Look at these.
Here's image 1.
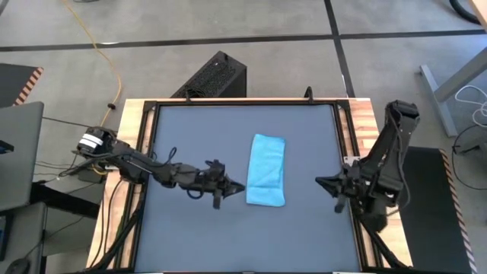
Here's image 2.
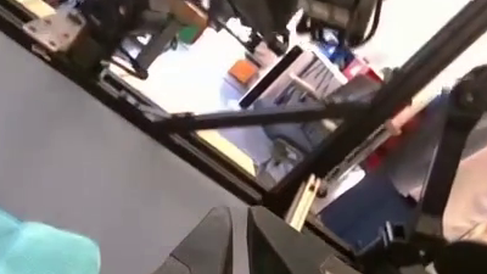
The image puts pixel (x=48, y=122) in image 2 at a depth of 43.4 cm.
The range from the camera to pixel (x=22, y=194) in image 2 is 33.5 cm.
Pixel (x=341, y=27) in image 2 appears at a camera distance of 41.7 cm.
